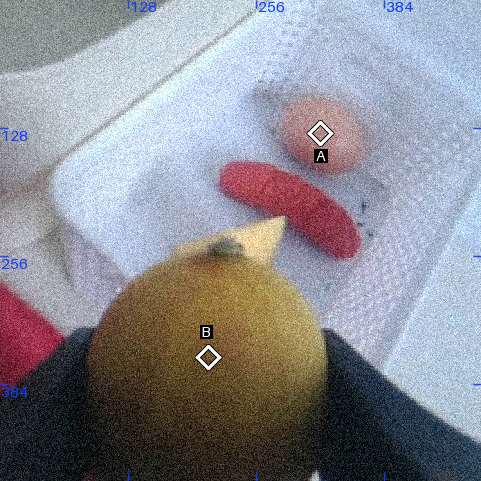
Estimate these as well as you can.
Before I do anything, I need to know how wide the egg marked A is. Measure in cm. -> ~5.1cm
